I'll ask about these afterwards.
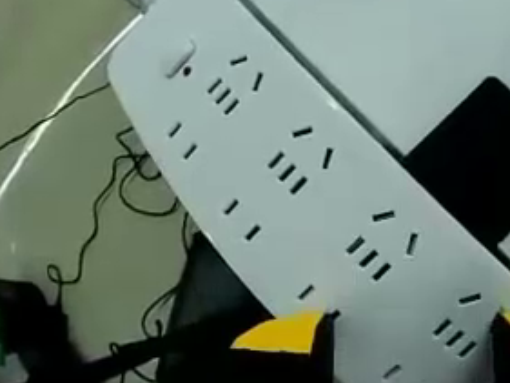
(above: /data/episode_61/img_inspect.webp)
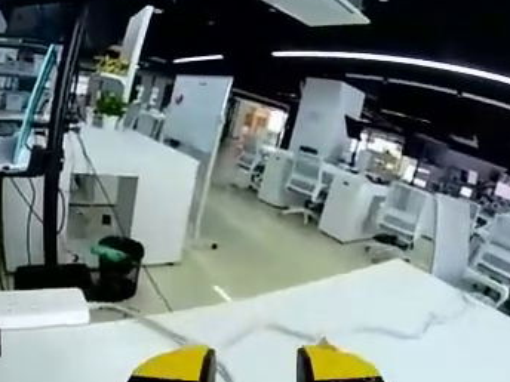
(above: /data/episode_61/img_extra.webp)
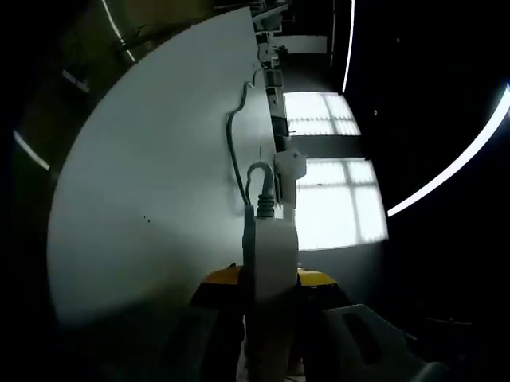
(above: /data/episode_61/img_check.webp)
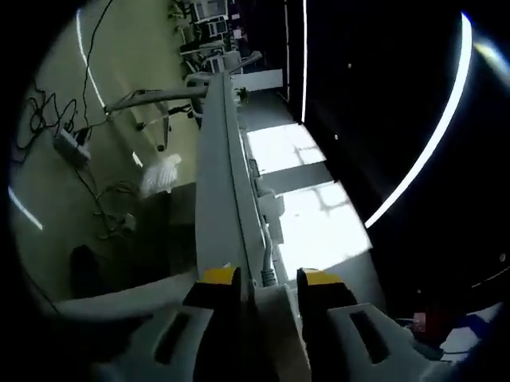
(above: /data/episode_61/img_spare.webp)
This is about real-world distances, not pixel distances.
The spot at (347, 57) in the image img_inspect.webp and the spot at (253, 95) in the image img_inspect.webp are 43 mm apart.
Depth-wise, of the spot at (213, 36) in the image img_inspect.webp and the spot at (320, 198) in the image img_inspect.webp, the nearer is the spot at (320, 198) in the image img_inspect.webp.
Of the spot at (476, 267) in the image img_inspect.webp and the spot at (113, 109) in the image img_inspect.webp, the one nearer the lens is the spot at (476, 267) in the image img_inspect.webp.
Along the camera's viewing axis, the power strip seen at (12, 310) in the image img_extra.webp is 299 mm out.
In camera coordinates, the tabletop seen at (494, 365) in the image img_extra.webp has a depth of 420 mm.
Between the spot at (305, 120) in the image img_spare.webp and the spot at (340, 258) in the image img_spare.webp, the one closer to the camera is the spot at (340, 258) in the image img_spare.webp.
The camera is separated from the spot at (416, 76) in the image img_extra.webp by 4314 mm.
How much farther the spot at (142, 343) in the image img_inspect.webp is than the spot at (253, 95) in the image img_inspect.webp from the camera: 495 mm.
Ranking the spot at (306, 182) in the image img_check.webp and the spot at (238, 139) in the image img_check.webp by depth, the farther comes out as the spot at (306, 182) in the image img_check.webp.
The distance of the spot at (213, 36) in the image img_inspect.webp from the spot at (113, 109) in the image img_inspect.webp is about 1085 mm.
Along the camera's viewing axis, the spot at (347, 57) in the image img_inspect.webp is 149 mm out.
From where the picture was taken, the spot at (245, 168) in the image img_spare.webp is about 267 mm away.
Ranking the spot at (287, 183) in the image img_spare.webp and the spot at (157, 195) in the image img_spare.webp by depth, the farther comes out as the spot at (287, 183) in the image img_spare.webp.
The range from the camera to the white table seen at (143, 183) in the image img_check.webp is 87 mm.
